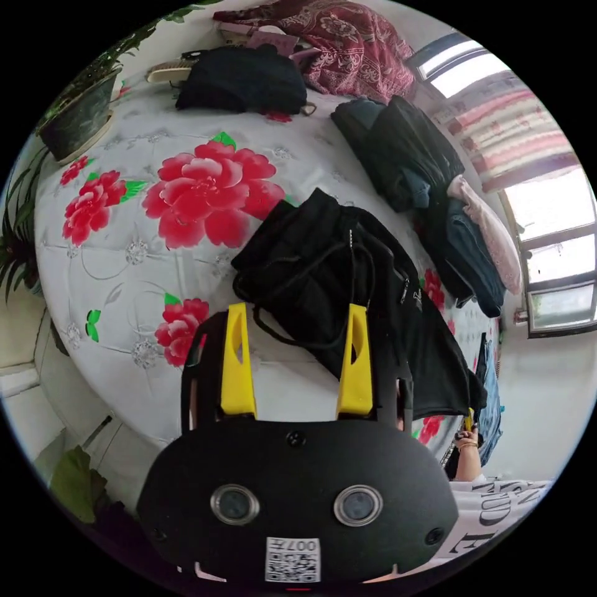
What's the camera depth reading for the surface at x=397, y=187? No need to be exact. Use a full sentence.

Looking through the camera, the surface at x=397, y=187 is about 27 centimetres away.

What's the camera depth reading for the surface at x=175, y=327? No need to be exact. Use a full sentence.

Looking through the camera, the surface at x=175, y=327 is about 15 centimetres away.

What's the camera depth reading for the surface at x=199, y=228? No need to be exact. Use a full sentence.

Looking through the camera, the surface at x=199, y=228 is about 17 centimetres away.

What's the camera depth reading for the surface at x=221, y=171? No need to be exact. Use a full sentence.

Looking through the camera, the surface at x=221, y=171 is about 18 centimetres away.

What's the camera depth reading for the surface at x=326, y=406? No need to be exact. Use a full sentence.

Looking through the camera, the surface at x=326, y=406 is about 21 centimetres away.

What's the camera depth reading for the surface at x=240, y=268? No need to be exact. Use a full sentence.

Looking through the camera, the surface at x=240, y=268 is about 18 centimetres away.

how far is it the surface at x=397, y=187 to the surface at x=199, y=228
No need to be exact. Use a full sentence.

The distance of the surface at x=397, y=187 from the surface at x=199, y=228 is about 36 centimetres.

Does the surface at x=264, y=393 fall at a range of less than 50 centimetres from the camera? Write 1 for yes and 0 for no.

1

